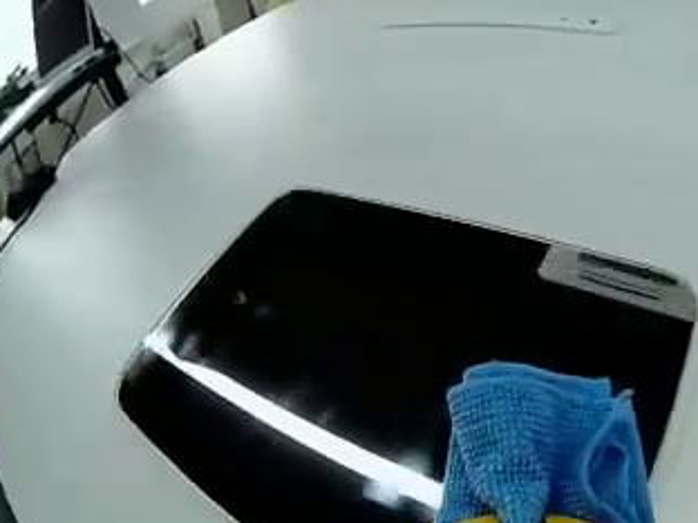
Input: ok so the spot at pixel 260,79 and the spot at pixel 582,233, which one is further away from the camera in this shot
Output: the spot at pixel 260,79
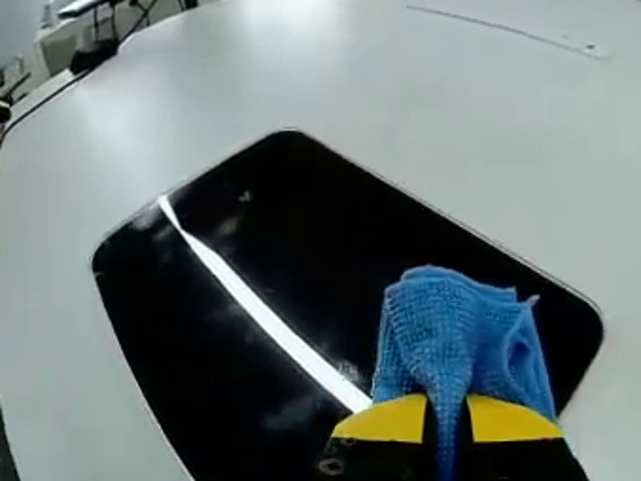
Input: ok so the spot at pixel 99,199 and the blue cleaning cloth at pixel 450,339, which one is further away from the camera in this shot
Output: the spot at pixel 99,199
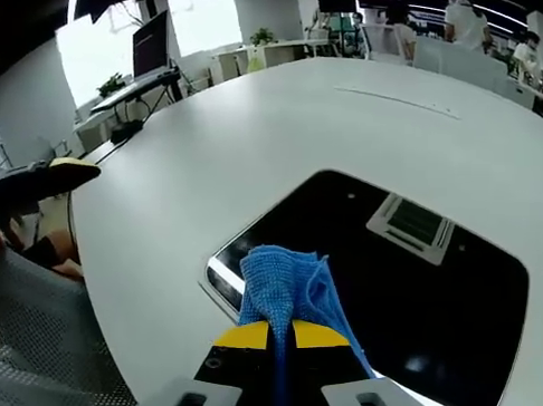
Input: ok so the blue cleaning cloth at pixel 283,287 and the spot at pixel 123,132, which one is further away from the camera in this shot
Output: the spot at pixel 123,132
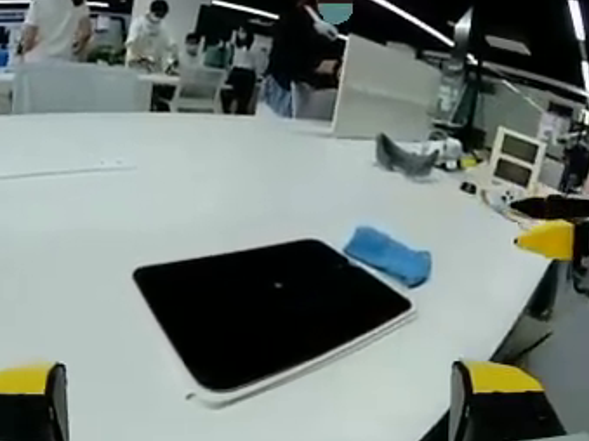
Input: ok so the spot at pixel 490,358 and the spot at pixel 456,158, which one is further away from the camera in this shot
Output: the spot at pixel 456,158
